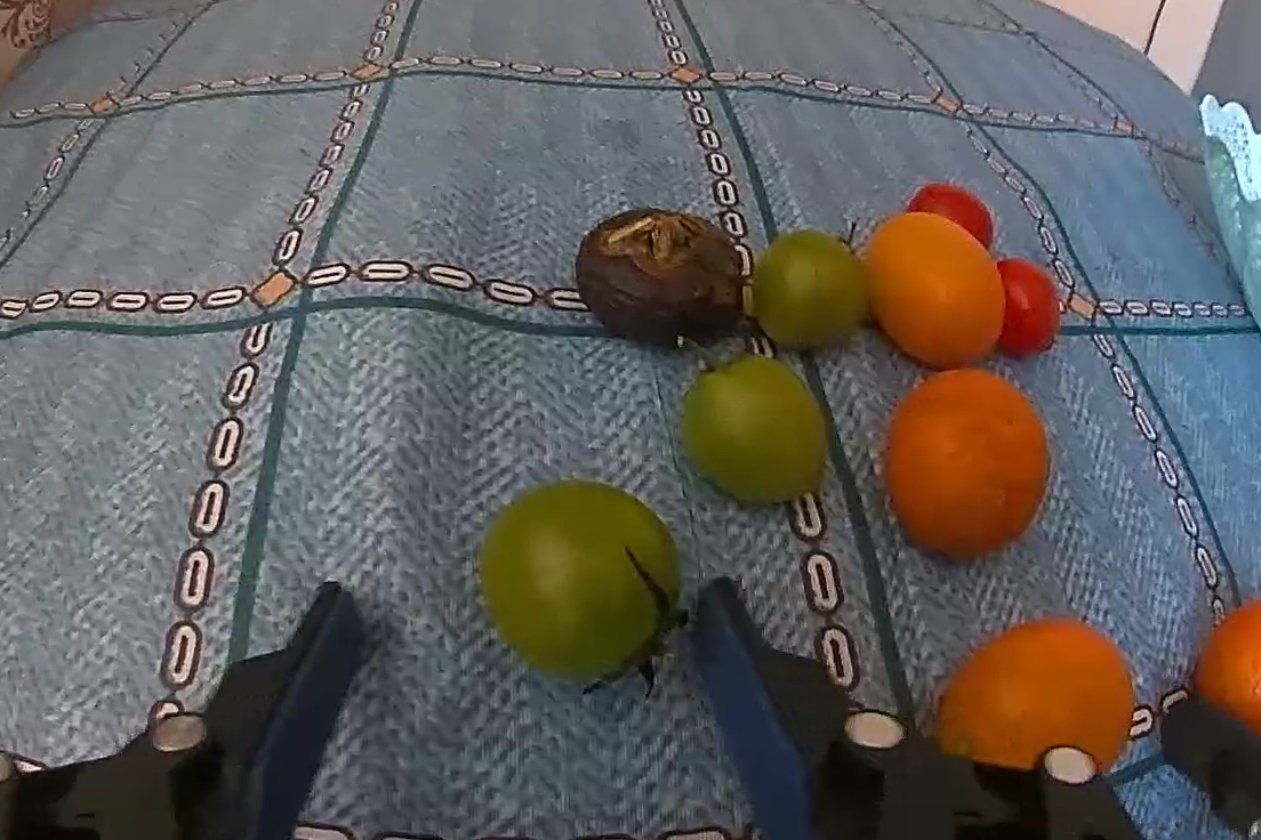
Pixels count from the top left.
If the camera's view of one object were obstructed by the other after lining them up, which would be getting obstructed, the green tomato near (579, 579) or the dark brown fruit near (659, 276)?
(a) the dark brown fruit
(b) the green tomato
a
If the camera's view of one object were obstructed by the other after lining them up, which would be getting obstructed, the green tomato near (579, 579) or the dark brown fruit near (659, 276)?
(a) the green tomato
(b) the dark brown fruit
b
